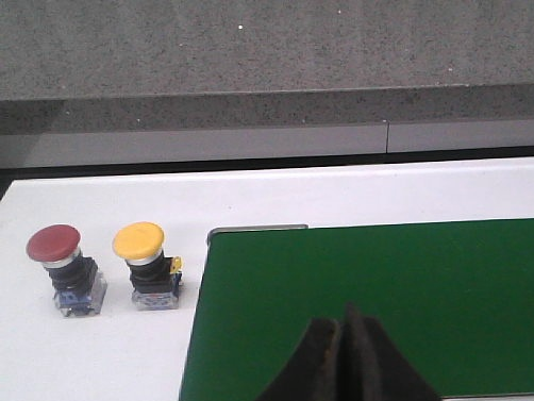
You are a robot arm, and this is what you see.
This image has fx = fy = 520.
Tell me: right or left, which way does the yellow button at 138,241 have to move to be centred across the width of the photo?
right
To get the red button at 53,244 over to the yellow button at 138,241, would it have to go right or left in the image?
right
